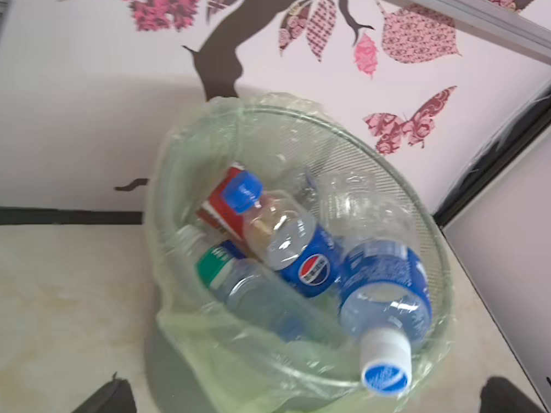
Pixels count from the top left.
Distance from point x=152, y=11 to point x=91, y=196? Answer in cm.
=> 28.1
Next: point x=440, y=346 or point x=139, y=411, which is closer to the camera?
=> point x=440, y=346
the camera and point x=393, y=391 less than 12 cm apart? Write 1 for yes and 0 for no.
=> 0
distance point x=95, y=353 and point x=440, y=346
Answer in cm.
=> 38.0
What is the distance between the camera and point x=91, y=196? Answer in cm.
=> 56.5
